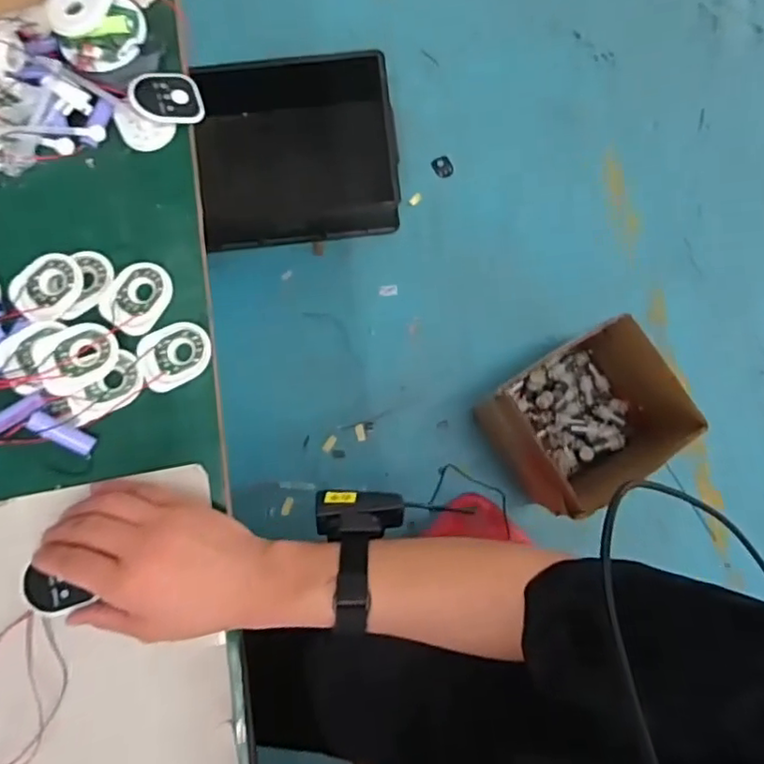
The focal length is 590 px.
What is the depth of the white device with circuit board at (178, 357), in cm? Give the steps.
Opposite edges: (138, 371), (210, 338)
Actual size ≈ 6.4 cm
Size in pixels = sqrt((210 - 138)^2 + (371 - 338)^2) = 79 px
Depth = focal length * actual size / size in pixels = 590 * 6.4 / 79 = 47.8 cm
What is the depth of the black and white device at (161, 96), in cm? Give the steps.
Opposite edges: (126, 99), (202, 99)
Actual size ≈ 6.6 cm
Size in pixels = 202 - 126 = 76 px
Depth = focal length * actual size / size in pixels = 590 * 6.6 / 76 = 51.2 cm
